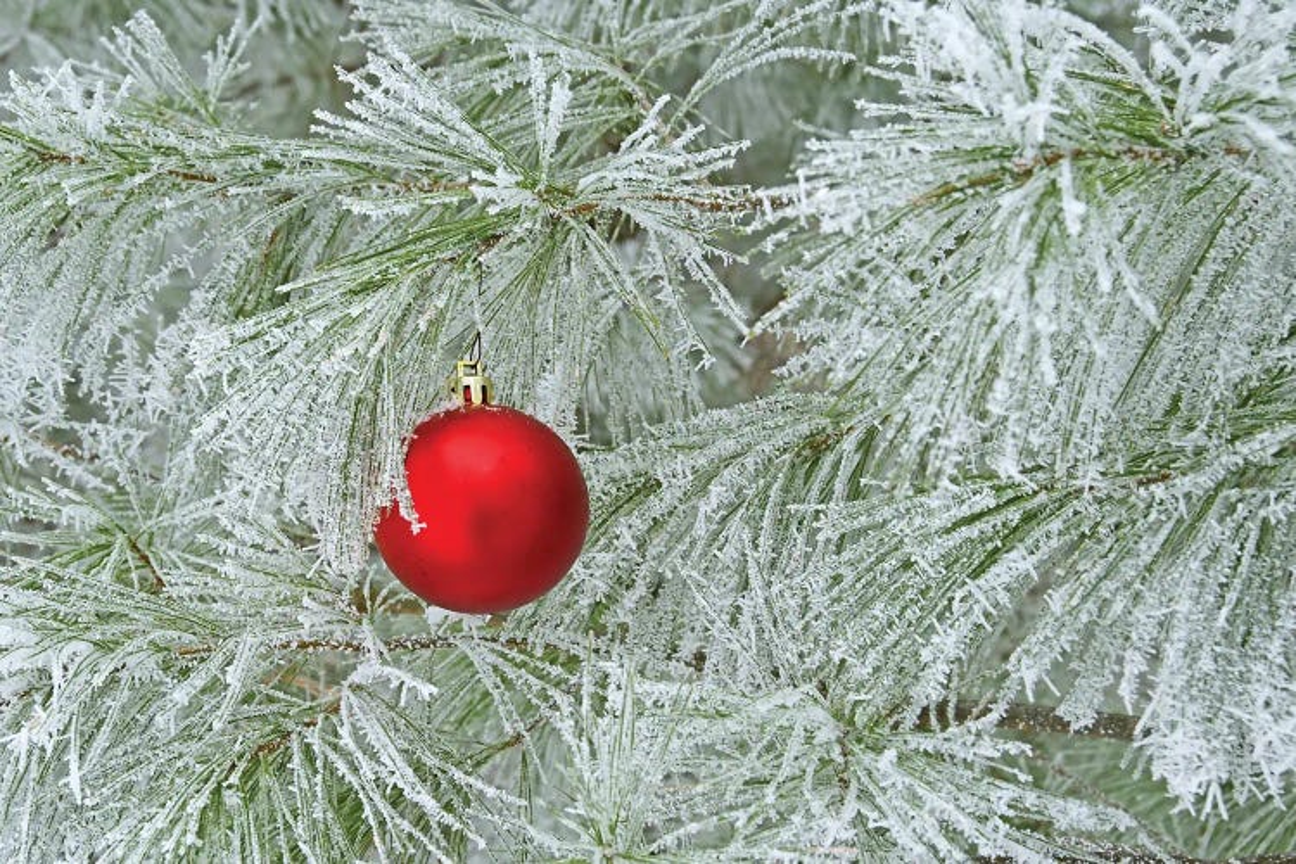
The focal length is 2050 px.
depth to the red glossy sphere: 62.5cm
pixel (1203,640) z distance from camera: 60.4cm
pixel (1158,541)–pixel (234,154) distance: 33.0cm
